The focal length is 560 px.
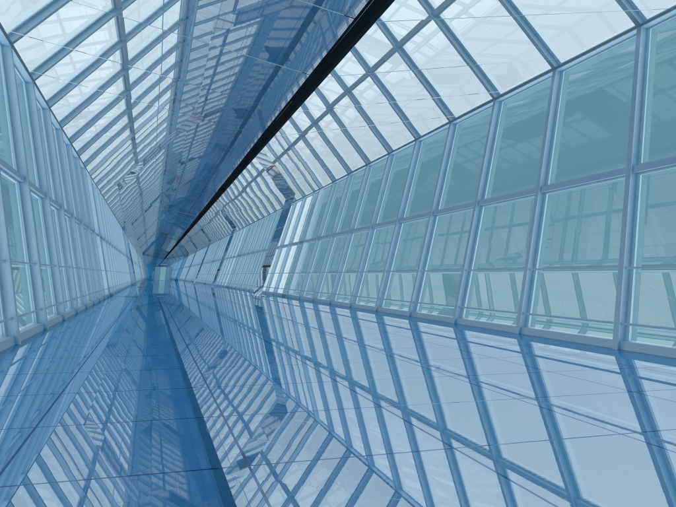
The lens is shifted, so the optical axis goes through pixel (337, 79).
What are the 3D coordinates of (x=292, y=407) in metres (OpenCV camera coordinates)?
(-0.29, 2.09, 3.56)

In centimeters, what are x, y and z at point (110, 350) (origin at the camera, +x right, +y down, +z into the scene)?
(-249, 298, 613)

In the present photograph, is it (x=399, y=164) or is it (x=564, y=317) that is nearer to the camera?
(x=564, y=317)

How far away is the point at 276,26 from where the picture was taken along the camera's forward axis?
22.6 ft

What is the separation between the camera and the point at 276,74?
8.38 meters

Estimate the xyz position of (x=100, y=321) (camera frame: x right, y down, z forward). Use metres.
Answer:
(-4.22, 4.30, 9.90)

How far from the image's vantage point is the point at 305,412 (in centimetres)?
344

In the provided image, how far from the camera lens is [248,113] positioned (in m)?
10.5

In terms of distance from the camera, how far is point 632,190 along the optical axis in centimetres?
753

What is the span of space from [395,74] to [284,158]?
22.3ft

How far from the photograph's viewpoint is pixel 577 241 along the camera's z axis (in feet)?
140

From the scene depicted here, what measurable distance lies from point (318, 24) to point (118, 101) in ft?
21.5

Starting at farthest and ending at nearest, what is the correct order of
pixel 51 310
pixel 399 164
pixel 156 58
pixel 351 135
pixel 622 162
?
pixel 622 162 → pixel 399 164 → pixel 51 310 → pixel 351 135 → pixel 156 58

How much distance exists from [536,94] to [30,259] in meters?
44.6

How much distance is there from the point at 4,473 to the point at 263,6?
4.89 metres

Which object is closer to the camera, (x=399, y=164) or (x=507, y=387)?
(x=507, y=387)

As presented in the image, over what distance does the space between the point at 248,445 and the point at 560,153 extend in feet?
154

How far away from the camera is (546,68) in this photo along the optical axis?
1024 cm

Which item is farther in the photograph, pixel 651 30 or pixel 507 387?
pixel 651 30

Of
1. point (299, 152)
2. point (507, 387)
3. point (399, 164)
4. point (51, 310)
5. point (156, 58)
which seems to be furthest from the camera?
point (399, 164)

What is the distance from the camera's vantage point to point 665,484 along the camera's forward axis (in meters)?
2.29

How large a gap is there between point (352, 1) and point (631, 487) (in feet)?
15.2

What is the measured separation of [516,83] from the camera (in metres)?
11.0
